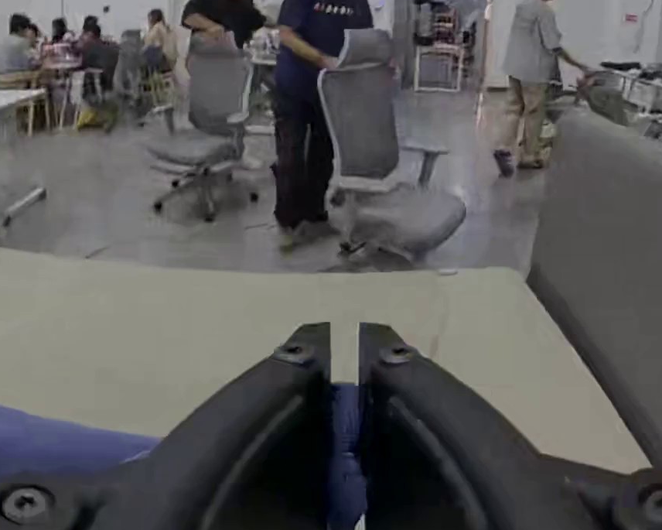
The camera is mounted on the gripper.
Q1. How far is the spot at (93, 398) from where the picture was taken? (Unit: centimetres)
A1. approx. 83.6 centimetres

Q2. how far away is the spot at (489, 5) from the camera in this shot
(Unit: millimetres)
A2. approx. 5792 millimetres

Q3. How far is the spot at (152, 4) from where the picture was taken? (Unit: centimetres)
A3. approx. 555.2 centimetres

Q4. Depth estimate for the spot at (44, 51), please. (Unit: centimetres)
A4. approx. 392.8 centimetres

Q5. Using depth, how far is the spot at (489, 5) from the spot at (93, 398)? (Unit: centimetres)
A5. approx. 722.9 centimetres

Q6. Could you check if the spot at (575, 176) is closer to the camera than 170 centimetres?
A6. yes

